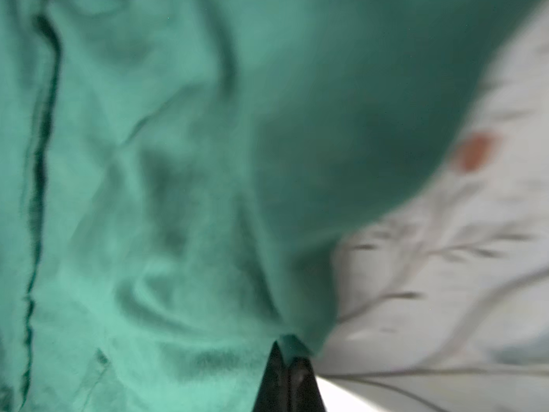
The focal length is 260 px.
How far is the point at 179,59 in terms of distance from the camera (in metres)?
0.08

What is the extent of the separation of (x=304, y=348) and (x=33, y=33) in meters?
0.16

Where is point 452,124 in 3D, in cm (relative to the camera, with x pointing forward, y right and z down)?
(6.0, 4.3, -1.8)

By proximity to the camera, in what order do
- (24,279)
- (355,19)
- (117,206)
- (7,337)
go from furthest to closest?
1. (7,337)
2. (24,279)
3. (117,206)
4. (355,19)

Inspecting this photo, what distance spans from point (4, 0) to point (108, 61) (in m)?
0.08

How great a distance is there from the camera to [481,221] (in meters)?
0.06

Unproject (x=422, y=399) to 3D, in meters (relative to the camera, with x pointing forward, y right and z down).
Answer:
(0.077, 0.045, 0.055)

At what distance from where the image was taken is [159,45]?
84 millimetres

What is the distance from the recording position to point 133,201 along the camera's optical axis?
0.334 feet

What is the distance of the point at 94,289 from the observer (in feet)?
0.41

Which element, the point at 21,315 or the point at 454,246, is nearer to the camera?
the point at 454,246

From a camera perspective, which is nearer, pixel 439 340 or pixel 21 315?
pixel 439 340

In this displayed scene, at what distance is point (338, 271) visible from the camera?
0.272 feet

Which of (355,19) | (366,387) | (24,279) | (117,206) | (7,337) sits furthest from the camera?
(7,337)

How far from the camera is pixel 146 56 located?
0.09 m

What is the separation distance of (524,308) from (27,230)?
0.23 metres

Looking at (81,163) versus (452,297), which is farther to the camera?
(81,163)

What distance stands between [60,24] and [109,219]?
0.07 metres

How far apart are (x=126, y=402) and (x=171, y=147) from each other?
0.483ft

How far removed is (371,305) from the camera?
7.9 cm

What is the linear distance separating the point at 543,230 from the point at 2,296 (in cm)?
31.5

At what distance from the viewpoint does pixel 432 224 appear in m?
0.07

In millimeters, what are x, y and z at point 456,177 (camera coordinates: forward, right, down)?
(62, 45, -6)
